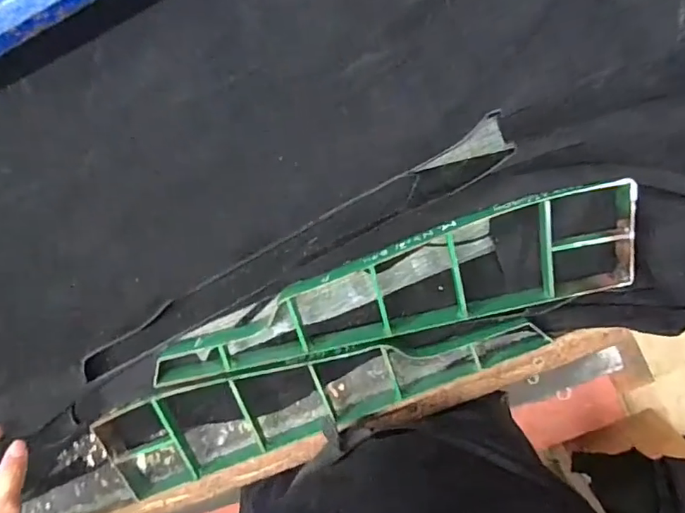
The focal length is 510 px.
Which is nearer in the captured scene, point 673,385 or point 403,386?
point 403,386

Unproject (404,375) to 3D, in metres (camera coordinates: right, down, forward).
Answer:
(0.066, 0.127, 0.540)

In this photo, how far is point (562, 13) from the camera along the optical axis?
1.418ft

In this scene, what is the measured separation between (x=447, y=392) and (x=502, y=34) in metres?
0.344

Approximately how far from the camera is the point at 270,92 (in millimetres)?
492

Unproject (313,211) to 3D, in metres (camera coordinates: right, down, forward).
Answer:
(-0.029, -0.045, 0.507)

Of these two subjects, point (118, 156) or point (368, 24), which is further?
point (118, 156)

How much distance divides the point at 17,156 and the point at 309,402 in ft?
1.295

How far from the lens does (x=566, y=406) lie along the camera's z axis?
1445mm

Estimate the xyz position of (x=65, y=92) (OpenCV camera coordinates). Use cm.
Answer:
(-27.4, -16.2, 50.0)

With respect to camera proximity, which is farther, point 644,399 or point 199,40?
point 644,399

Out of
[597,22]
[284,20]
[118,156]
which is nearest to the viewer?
[597,22]

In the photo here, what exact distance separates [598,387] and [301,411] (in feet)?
3.866

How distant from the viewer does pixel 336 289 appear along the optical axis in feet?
1.677

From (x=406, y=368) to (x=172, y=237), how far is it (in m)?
0.284

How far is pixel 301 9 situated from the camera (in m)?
0.463

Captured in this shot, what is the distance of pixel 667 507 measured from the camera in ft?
3.645

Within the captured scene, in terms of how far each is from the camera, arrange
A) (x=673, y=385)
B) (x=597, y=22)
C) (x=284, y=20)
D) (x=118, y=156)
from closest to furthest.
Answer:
1. (x=597, y=22)
2. (x=284, y=20)
3. (x=118, y=156)
4. (x=673, y=385)

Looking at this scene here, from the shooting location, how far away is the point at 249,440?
0.579 m

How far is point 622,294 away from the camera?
0.484 metres

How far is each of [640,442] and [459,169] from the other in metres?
1.260

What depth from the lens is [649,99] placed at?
0.440 metres

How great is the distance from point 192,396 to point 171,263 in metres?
0.150
